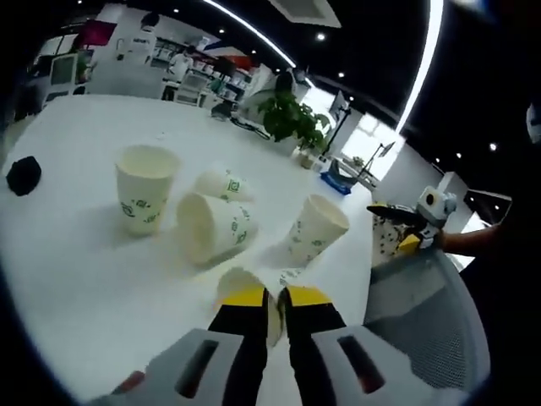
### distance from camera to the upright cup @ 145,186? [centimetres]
Close to 12.3 cm.

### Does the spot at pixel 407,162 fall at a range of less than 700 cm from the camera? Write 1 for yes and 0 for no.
1

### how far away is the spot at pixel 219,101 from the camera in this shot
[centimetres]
I'd estimate 274.1 cm.

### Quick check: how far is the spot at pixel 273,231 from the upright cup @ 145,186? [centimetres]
Straight line: 22.5 cm.

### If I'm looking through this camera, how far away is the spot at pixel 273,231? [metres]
About 0.310 m.

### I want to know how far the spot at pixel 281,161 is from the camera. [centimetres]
The depth is 73.5 cm.

